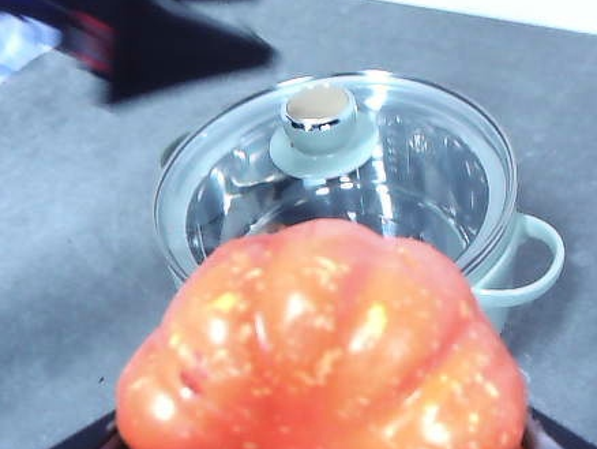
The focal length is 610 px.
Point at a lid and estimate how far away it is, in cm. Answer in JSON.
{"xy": [341, 169], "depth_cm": 37.5}
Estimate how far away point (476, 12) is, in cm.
78.9
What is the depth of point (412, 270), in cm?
10.0
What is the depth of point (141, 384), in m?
0.097
